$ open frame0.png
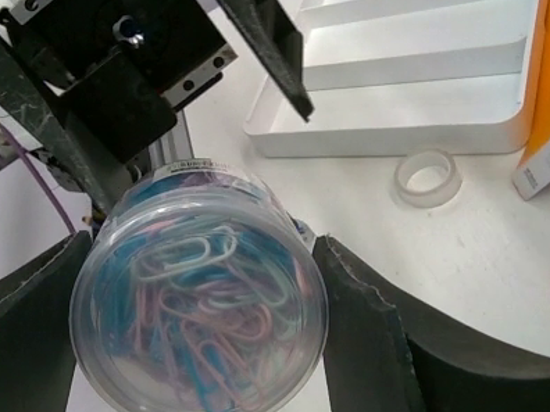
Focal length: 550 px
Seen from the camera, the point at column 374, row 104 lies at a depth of 21.9 inches.
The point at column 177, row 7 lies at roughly 10.3 inches from the camera.
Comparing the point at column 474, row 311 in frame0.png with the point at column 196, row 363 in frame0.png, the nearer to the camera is the point at column 196, row 363 in frame0.png.
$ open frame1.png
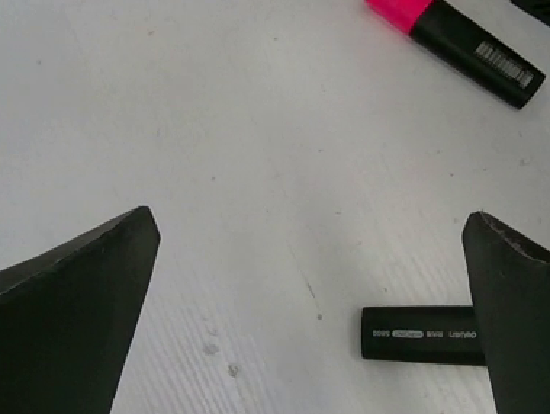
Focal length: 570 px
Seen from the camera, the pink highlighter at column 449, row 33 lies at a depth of 11.3 inches.
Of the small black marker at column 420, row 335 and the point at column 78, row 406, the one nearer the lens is the point at column 78, row 406.
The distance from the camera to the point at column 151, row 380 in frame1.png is 11.3 inches.
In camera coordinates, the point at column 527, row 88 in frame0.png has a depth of 17.2 inches.
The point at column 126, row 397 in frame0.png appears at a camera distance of 4.8 inches.
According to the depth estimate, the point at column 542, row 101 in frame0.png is 17.5 inches from the camera.
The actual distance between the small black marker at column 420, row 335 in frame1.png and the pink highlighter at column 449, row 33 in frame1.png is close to 6.1 inches.
